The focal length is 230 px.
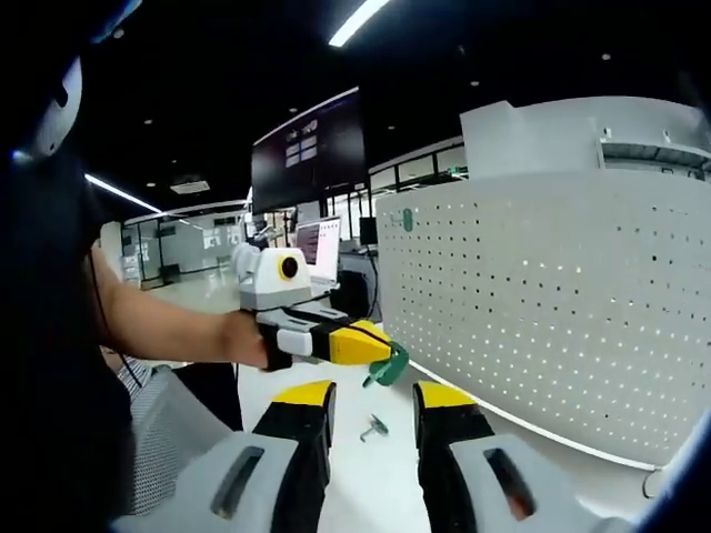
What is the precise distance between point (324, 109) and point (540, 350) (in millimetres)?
849

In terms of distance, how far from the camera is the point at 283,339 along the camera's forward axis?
7.34 inches

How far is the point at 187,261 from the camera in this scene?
14.413ft

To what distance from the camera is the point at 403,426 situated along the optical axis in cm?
31.7

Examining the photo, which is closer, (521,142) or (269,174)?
(269,174)

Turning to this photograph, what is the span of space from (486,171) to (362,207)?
3.222 metres

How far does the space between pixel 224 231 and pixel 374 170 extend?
3.867m

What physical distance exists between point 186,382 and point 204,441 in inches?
21.74

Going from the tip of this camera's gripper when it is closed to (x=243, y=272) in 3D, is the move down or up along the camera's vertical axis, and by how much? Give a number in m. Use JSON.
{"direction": "up", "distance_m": 0.057}

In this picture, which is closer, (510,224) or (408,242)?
(510,224)

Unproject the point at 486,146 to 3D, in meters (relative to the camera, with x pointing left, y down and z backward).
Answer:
(-1.436, -1.586, -2.336)

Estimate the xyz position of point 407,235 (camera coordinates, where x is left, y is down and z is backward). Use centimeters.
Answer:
(-7.3, -7.5, -45.1)

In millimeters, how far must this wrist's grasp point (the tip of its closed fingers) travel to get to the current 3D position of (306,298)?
158

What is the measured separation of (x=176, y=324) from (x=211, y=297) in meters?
4.674

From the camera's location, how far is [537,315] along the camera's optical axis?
0.247 m

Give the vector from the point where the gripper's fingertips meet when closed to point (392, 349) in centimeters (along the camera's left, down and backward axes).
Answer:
(-0.6, 0.3, -4.7)

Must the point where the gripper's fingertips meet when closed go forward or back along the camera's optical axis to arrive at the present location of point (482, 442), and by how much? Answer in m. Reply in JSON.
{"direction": "back", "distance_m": 0.081}

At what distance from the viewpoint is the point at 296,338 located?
0.183 meters

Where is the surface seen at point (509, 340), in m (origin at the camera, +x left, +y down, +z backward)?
(-0.202, 0.096, -0.288)

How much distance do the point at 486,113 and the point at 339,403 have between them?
3.268 metres

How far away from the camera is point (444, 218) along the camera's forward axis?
14.22 inches

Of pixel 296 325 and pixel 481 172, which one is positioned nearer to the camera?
pixel 296 325

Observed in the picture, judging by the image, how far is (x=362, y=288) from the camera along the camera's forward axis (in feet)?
9.186

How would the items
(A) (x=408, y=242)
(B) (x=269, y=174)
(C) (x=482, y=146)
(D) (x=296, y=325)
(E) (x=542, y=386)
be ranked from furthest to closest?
1. (C) (x=482, y=146)
2. (B) (x=269, y=174)
3. (A) (x=408, y=242)
4. (E) (x=542, y=386)
5. (D) (x=296, y=325)

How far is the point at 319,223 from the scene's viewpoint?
870 millimetres

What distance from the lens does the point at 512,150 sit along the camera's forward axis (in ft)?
6.846

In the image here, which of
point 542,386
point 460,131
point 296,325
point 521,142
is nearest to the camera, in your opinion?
point 296,325
